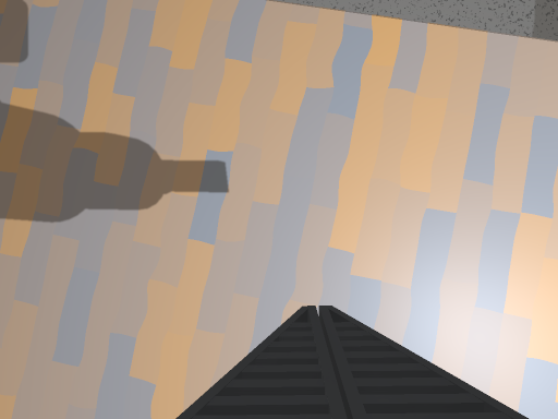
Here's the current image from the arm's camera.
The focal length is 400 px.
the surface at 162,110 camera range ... 9.9 inches
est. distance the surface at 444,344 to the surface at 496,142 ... 4.8 inches
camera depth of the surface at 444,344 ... 8.9 inches
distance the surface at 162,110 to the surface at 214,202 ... 2.7 inches
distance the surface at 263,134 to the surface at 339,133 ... 1.8 inches
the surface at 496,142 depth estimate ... 9.1 inches
